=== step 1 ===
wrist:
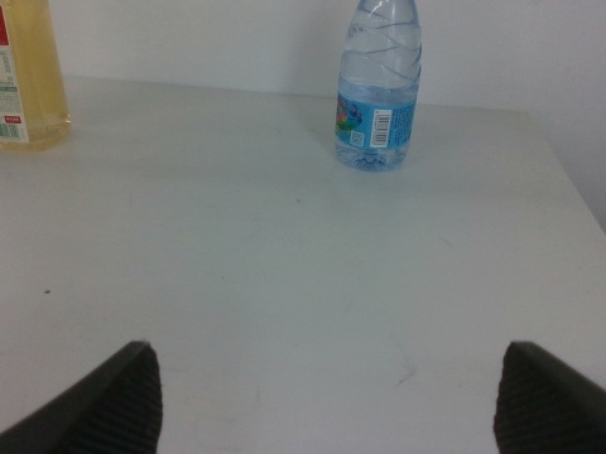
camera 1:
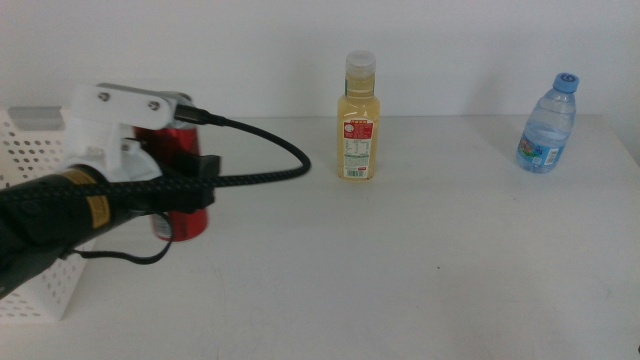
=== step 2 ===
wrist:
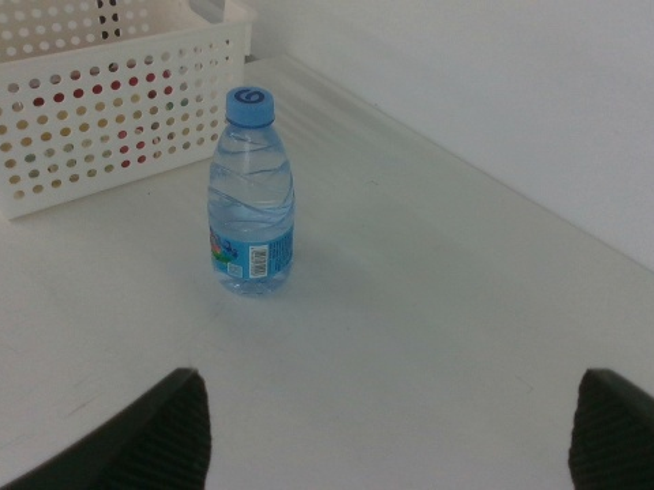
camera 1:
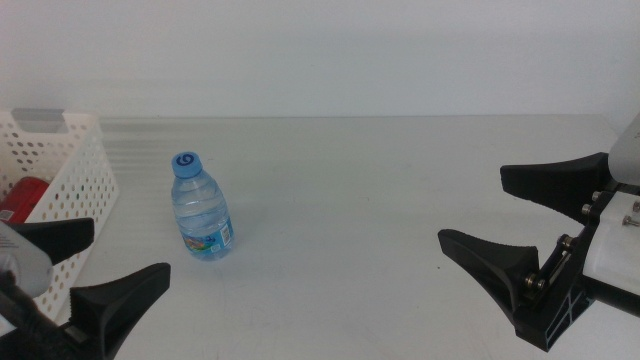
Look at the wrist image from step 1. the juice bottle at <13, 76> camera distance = 437 mm
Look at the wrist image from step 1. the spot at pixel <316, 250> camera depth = 383 mm
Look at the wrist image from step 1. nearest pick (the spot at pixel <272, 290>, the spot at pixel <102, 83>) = the spot at pixel <272, 290>
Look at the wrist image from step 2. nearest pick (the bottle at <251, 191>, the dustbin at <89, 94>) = the bottle
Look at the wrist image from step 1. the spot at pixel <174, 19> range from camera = 584 mm
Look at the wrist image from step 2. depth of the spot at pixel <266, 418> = 410 mm
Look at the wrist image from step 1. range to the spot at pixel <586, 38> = 574 mm
